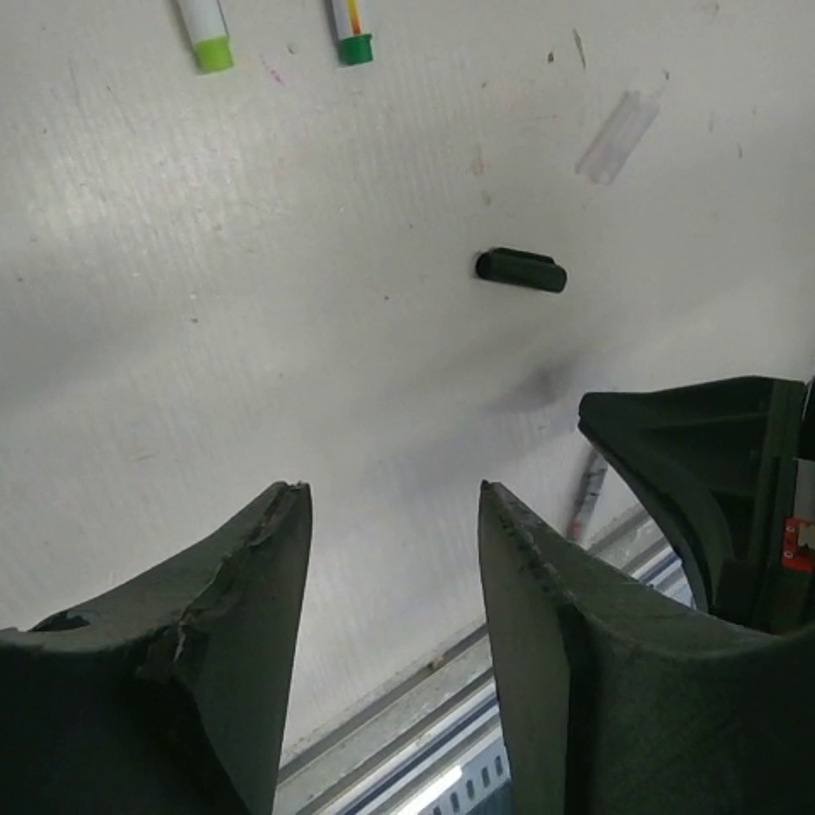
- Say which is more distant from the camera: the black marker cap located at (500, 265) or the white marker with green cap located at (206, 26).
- I think the black marker cap.
